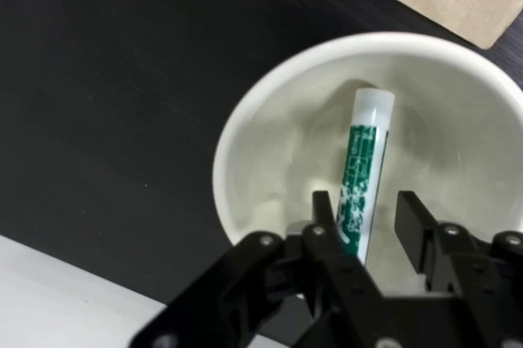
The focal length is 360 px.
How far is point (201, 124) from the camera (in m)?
0.199
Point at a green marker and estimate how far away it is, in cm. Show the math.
Pixel: (373, 108)
Opposite edges: (343, 171), (379, 177)
Size in pixels = √((379 - 343)² + (177 - 171)²) = 36 px
Real size ≈ 1.7 cm
Depth = focal length × real size / size in pixels = 360 × 1.7 / 36 = 17.0 cm
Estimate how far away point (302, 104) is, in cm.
16.7
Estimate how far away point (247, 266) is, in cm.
10.5
